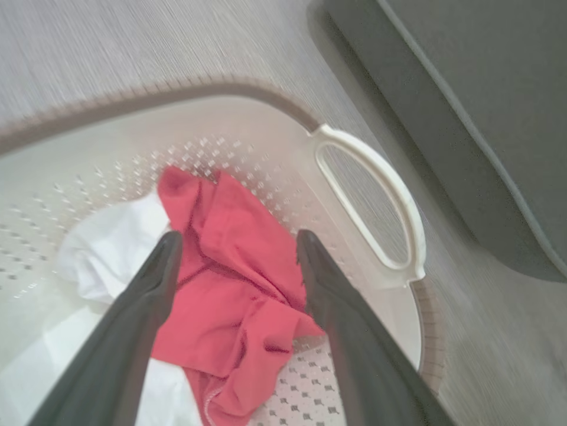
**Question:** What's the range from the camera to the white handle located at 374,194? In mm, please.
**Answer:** 454 millimetres

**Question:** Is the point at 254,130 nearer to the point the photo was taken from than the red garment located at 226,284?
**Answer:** Yes

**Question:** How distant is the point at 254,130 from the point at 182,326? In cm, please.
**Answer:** 16.0 centimetres

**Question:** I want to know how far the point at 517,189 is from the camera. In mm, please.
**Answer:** 347 millimetres

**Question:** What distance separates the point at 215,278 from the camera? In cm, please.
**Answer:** 25.2 centimetres

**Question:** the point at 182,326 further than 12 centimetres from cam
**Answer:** Yes

